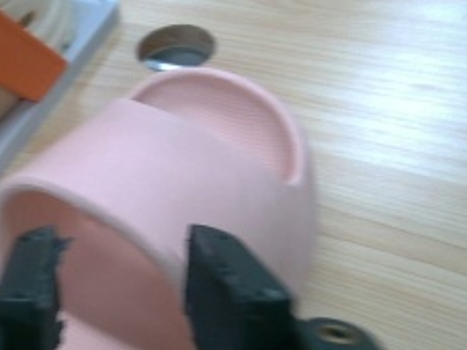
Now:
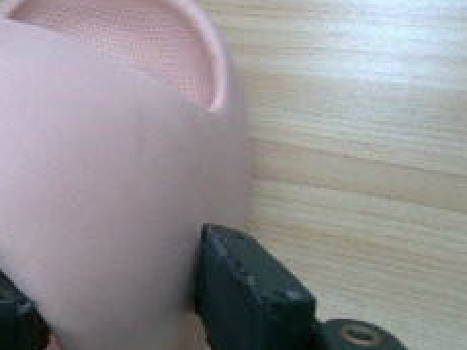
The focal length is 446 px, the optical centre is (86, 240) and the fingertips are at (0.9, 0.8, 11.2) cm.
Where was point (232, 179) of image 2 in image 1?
[301, 233]
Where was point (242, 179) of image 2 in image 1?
[307, 233]
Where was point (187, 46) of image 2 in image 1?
[271, 132]
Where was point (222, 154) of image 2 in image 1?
[294, 211]
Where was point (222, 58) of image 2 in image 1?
[300, 145]
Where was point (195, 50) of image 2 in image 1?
[278, 136]
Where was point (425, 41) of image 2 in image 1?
[445, 146]
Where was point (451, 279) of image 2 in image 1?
[456, 322]
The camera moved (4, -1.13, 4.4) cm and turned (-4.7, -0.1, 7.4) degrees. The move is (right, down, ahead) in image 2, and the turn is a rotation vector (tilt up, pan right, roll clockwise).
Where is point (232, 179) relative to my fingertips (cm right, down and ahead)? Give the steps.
Same point in image 1: (301, 233)
Lens distortion: small
With the camera's turn undone = (301, 233) rotated by (4.7, 0.1, -7.4) degrees = (298, 168)
Shift in x = 298 - 232 = 66 px
Pixels from centre = 298 - 86 = 212 px
Depth = (focal length · move right - pixels from centre · move ahead) / shift = (446 · 4 - 212 · 4.4) / 66 = (1784 - 932.8) / 66 = 851.2 / 66 = 12.9 cm
Right of the camera = (x - centre x) · depth / focal length = (232 - 86) · 12.9 / 446 = 4.2 cm
Down from the camera = (y - centre y) · depth / focal length = (179 - 240) · 12.9 / 446 = -1.8 cm
Offset = (right, down, depth) - fingertips = (4.2, -1.8, 12.9) - (0.9, 0.8, 11.2) = (3.3, -2.6, 1.7) cm
Between the fingers? no
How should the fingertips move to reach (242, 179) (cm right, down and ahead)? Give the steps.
Same point in image 1: (307, 233)
Lens distortion: small
With the camera's turn undone = (307, 233) rotated by (4.7, 0.1, -7.4) degrees = (304, 168)
Shift in x = 304 - 242 = 62 px
Pixels from centre = 304 - 86 = 218 px
Depth = (focal length · move right - pixels from centre · move ahead) / shift = (446 · 4 - 218 · 4.4) / 62 = (1784 - 959.2) / 62 = 824.8 / 62 = 13.3 cm
Right of the camera = (x - centre x) · depth / focal length = (242 - 86) · 13.3 / 446 = 4.7 cm
Down from the camera = (y - centre y) · depth / focal length = (179 - 240) · 13.3 / 446 = -1.8 cm
Offset = (right, down, depth) - fingertips = (4.7, -1.8, 13.3) - (0.9, 0.8, 11.2) = (3.8, -2.6, 2.1) cm
Between the fingers? no
